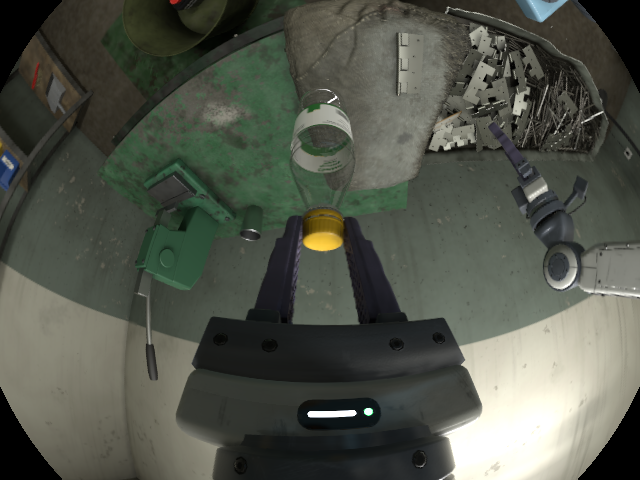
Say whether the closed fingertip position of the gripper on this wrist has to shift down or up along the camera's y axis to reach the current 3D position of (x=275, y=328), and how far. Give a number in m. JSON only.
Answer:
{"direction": "down", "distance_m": 0.038}

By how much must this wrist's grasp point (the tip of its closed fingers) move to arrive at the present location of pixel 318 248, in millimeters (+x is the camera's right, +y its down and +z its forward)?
(-3, 18, -4)

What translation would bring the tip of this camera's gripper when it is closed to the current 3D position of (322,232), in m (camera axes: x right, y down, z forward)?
(0.000, 0.006, -0.026)

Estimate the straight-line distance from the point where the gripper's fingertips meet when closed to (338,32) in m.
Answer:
0.275

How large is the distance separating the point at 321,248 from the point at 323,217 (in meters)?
0.028

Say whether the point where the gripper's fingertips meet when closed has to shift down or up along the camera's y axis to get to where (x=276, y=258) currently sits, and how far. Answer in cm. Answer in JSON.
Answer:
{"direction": "down", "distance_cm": 2.1}

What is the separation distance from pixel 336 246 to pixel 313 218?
0.095ft

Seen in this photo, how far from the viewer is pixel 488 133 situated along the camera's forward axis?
0.363 metres

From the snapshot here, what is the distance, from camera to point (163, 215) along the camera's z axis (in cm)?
48.6

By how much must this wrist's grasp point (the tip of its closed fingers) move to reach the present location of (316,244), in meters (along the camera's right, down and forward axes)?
(-0.005, 0.015, -0.010)

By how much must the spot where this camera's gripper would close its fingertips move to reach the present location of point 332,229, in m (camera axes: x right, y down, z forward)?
(0.006, 0.004, -0.024)

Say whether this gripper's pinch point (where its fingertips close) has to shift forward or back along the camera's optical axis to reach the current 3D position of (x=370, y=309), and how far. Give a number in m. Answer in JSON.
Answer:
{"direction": "back", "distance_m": 0.087}

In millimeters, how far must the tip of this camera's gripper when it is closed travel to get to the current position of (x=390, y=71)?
267

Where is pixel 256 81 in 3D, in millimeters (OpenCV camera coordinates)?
(-123, -306, 317)

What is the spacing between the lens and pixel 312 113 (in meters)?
0.189

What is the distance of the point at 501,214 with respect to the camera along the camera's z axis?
0.719m

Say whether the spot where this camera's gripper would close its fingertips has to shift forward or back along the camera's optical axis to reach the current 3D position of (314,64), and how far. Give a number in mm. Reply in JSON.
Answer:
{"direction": "forward", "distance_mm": 78}

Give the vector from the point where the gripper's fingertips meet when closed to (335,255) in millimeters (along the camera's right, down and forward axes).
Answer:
(63, 77, 721)

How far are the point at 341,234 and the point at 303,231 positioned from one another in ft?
0.090

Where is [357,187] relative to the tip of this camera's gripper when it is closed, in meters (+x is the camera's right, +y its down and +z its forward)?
(0.085, -0.110, 0.309)
